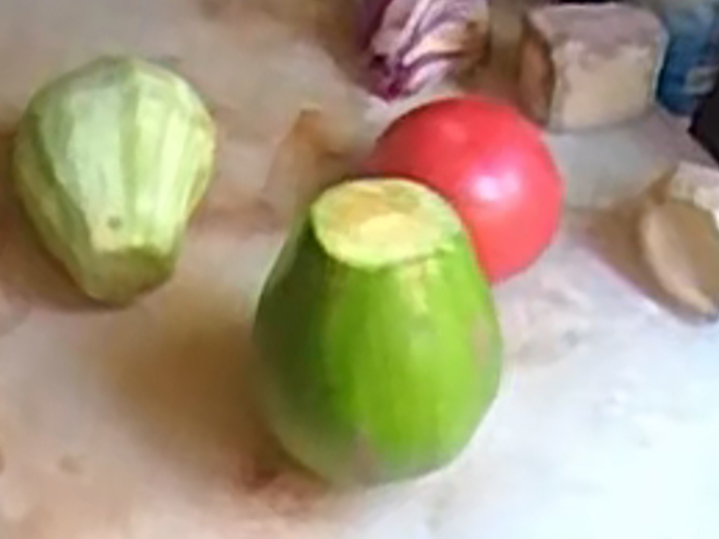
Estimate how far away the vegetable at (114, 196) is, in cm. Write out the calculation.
Edges: (114, 56), (114, 306)
Real size ≈ 9.8 cm
Size in the image = 306 − 56 = 250 px
Focal length ≈ 1820 px
Depth = focal length × real size ÷ size in the image = 1820 × 9.8 ÷ 250 = 71.3 cm
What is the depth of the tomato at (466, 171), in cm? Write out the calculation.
Edges: (401, 115), (549, 246)
Real size ≈ 7.8 cm
Size in the image = √((549 − 401)² + (246 − 115)²) = 198 px
Depth = focal length × real size ÷ size in the image = 1820 × 7.8 ÷ 198 = 71.7 cm
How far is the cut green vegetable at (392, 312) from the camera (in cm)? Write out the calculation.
Edges: (376, 177), (376, 486)
Real size ≈ 10.6 cm
Size in the image = 486 − 177 = 309 px
Depth = focal length × real size ÷ size in the image = 1820 × 10.6 ÷ 309 = 62.4 cm
